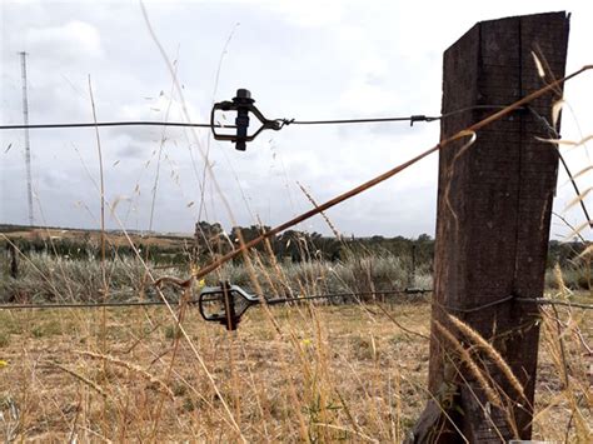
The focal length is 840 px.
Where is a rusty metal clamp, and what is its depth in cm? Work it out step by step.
Position in the image: (242, 119)
Edges: (210, 114), (280, 128)
Span in the image = sqrt((280 - 210)^2 + (128 - 114)^2) = 71 px
Actual span: about 10.5 cm
Depth = focal length * actual span / span in the image = 840 * 10.5 / 71 = 124.2 cm
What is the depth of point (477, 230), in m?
1.126
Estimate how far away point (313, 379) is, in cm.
129.9
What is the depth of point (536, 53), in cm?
111.8
